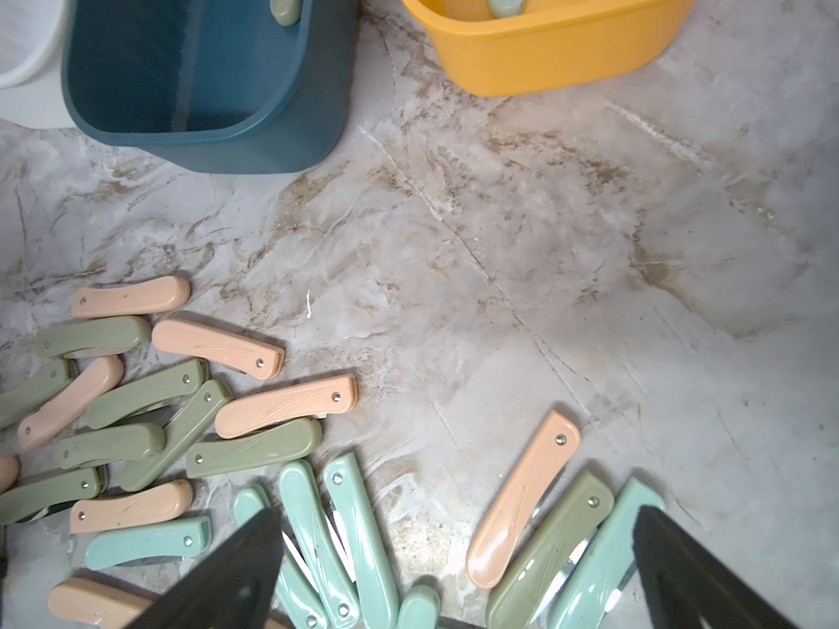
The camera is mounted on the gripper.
1. Would the teal knife at pixel (344, 482) survive a crop that discards everything to the left of the gripper?
no
2. In a coordinate system for this image where y increases upward, would the green knife at pixel (534, 579) get a higher y value than the teal knife at pixel (344, 482)?
no
3. To give the teal knife at pixel (344, 482) more sideways clearance from the green knife at pixel (534, 579), which way should the teal knife at pixel (344, 482) be slid in the image, left or right?
left
4. Between saying the yellow box at pixel (573, 41) is on the photo's right and saying it is on the photo's left, which is accurate, the second or the first?
the first
5. To make the green knife at pixel (534, 579)'s bounding box enclose the sage-green fruit knife at pixel (142, 395) as well, do you extend it on the left or right side?
left
